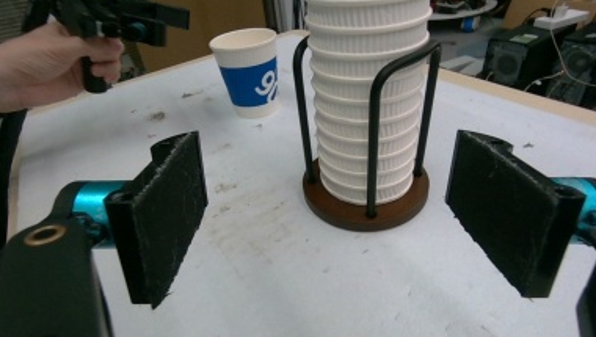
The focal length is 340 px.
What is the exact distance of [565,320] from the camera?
19.2cm

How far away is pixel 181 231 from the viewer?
9.1 centimetres

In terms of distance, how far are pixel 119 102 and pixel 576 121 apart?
0.594 meters

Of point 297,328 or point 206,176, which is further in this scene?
point 206,176

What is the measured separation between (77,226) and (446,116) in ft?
1.283

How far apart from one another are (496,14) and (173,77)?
316.6cm

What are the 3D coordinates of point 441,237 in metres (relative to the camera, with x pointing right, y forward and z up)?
(0.106, 0.250, -0.051)

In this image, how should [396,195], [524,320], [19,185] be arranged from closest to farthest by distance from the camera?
[524,320] → [396,195] → [19,185]

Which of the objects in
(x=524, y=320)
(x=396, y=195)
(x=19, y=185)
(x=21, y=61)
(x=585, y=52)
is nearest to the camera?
(x=524, y=320)

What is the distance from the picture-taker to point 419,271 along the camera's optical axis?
0.228m

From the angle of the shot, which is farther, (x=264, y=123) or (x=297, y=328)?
(x=264, y=123)

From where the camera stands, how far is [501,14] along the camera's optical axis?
9.281 ft

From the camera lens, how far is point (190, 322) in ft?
0.711

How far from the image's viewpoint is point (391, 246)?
0.247m

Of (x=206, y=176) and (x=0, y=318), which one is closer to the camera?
(x=0, y=318)

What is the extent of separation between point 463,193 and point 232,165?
28.1 centimetres

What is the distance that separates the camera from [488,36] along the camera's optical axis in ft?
8.326

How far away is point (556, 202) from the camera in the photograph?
0.219 ft

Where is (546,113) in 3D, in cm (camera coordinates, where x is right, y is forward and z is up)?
(27.1, 36.8, 6.0)

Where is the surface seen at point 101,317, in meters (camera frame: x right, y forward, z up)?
(-0.028, 0.049, -0.021)

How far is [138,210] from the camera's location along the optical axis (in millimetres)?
71

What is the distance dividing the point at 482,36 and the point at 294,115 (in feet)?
8.858

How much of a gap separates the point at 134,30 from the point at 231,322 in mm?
283
